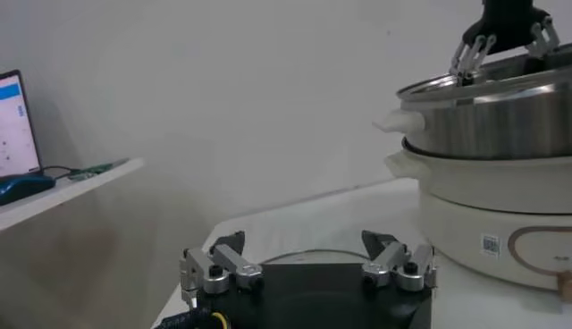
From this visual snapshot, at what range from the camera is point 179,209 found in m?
0.74

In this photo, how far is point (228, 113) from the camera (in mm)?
679

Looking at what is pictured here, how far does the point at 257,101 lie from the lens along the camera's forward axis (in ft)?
2.19

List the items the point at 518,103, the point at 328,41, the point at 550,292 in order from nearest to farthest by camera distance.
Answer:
the point at 518,103, the point at 550,292, the point at 328,41

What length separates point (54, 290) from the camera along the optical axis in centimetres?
82.3

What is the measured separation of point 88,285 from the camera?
81.4 centimetres

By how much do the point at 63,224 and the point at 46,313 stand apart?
29.8 centimetres

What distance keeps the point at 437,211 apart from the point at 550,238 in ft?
0.36

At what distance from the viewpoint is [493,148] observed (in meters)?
0.27

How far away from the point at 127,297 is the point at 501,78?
1.00 m

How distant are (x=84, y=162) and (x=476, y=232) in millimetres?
827

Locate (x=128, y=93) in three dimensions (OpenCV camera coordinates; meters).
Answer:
(-0.374, -0.171, 0.678)

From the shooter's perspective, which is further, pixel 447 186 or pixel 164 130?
pixel 164 130

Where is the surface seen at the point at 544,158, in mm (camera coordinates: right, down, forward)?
(219, -7, 248)

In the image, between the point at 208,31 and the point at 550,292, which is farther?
the point at 208,31

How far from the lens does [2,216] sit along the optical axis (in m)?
0.35

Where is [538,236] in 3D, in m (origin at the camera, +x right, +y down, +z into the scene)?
(0.235, 0.065, 0.274)

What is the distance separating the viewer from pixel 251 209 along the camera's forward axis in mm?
737

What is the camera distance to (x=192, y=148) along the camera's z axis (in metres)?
0.70

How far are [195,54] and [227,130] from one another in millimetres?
180

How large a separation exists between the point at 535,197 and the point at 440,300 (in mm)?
144

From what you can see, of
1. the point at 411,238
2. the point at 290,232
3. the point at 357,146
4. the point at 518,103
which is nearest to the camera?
the point at 518,103

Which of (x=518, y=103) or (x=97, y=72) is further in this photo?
(x=97, y=72)
